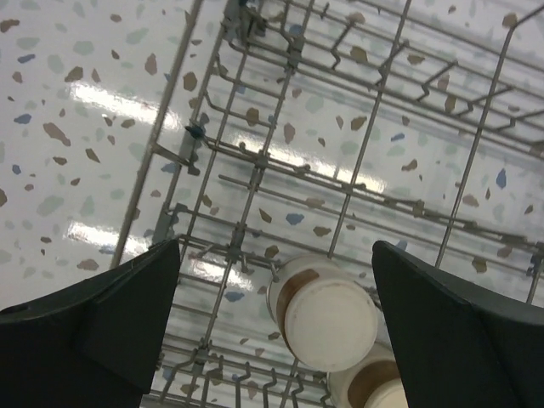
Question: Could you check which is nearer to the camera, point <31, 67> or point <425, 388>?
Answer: Point <425, 388>.

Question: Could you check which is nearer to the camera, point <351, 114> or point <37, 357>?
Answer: Point <37, 357>.

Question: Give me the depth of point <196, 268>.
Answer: 13.6 in.

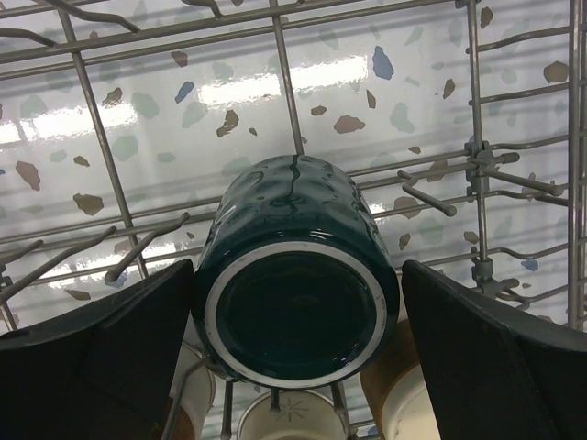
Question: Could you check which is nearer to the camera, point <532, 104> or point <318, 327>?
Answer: Point <318, 327>.

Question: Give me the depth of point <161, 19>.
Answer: 8.6 in.

